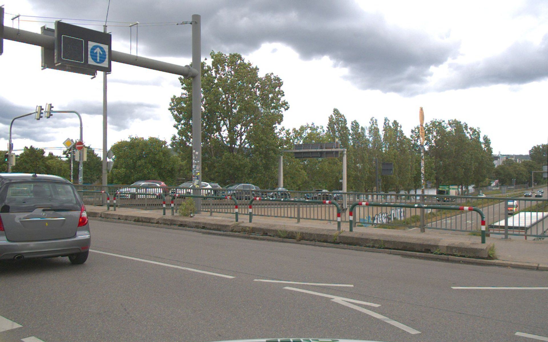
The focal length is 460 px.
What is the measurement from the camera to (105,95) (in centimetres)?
3227

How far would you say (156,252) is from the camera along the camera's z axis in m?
9.94

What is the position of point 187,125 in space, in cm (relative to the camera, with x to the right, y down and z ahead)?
(-1253, -560, 6357)

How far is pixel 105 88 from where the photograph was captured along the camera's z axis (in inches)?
1271

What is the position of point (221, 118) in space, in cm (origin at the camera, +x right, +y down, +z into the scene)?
(-826, -689, 6720)

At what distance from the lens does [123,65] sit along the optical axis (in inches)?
644

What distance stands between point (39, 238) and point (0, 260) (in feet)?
1.92

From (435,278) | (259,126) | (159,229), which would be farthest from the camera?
(259,126)

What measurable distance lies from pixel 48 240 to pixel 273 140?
57968 millimetres

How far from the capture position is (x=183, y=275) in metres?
7.48

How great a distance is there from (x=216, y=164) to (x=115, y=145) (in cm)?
1582

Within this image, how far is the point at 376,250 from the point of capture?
10.2 meters

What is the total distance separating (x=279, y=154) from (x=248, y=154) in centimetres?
456

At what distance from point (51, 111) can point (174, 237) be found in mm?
26071

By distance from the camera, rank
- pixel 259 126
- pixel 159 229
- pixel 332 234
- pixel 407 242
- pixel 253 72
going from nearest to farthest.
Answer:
pixel 407 242 < pixel 332 234 < pixel 159 229 < pixel 259 126 < pixel 253 72

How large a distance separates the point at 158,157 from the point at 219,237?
41.1 meters

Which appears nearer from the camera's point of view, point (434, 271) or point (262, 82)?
point (434, 271)

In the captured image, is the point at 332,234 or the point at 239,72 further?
the point at 239,72

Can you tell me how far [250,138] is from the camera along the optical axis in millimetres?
62388

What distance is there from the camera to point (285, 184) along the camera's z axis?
7364 centimetres

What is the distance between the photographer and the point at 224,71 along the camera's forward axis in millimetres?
67255

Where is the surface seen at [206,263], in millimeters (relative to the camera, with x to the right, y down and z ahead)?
(-1350, 1705, 8629)

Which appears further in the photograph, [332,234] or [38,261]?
[332,234]
